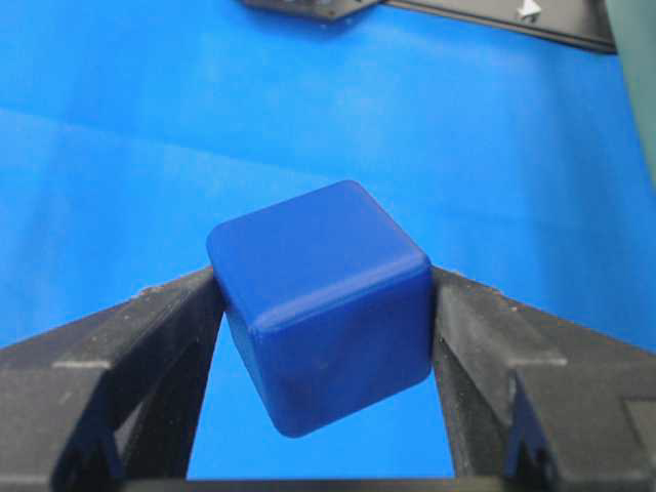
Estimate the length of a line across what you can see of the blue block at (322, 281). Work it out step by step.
Actual span ≈ 5.1 cm
Endpoints: (287, 200), (376, 402)
Apparent span = √((376 - 287)² + (402 - 200)²) = 221 px
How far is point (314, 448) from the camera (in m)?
0.431
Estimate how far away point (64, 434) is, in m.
0.080
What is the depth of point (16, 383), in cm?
8.3
